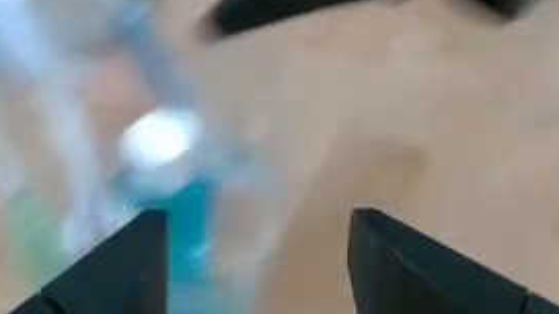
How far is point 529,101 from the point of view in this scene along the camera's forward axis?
0.406 metres

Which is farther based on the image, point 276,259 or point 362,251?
point 276,259

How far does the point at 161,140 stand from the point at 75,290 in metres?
0.151

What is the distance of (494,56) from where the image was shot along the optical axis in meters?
0.431

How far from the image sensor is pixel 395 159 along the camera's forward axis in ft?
1.191

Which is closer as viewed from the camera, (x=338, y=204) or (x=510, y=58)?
(x=338, y=204)

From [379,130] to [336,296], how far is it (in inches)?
4.31

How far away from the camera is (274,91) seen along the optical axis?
38.7 cm

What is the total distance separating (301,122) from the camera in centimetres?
37.4

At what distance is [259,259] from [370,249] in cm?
21.7

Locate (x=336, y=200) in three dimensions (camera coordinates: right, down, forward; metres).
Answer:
(0.027, 0.021, 0.340)

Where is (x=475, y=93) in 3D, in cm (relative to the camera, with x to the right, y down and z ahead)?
(11.3, -3.8, 40.7)

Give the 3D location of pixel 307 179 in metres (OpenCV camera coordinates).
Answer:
(0.013, 0.011, 0.347)

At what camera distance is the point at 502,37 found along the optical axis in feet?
1.462

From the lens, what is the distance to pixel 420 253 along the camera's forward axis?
0.090 meters

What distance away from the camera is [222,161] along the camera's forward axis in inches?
13.67

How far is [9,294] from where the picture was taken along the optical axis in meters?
0.281

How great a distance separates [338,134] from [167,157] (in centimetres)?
16.5

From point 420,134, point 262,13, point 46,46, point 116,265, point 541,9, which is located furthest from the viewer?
point 541,9

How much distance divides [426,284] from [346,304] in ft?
0.744

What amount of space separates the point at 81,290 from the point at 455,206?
29.3cm

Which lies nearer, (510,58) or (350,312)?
(350,312)

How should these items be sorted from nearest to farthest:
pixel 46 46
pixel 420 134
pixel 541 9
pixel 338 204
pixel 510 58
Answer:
pixel 46 46 < pixel 338 204 < pixel 420 134 < pixel 510 58 < pixel 541 9
